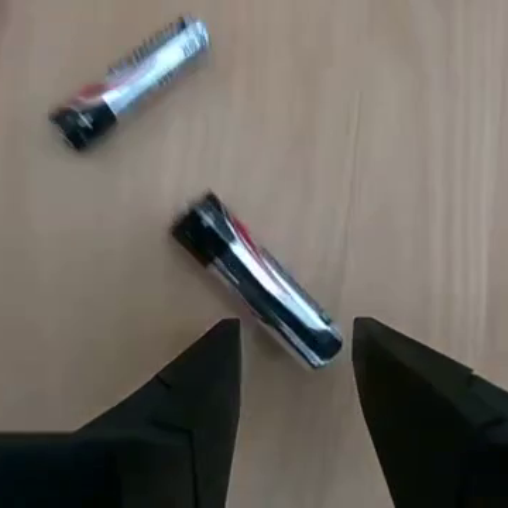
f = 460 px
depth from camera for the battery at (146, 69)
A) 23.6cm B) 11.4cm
B
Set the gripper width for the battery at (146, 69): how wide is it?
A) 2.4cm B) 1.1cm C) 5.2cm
B
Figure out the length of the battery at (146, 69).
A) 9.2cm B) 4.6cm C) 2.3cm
B
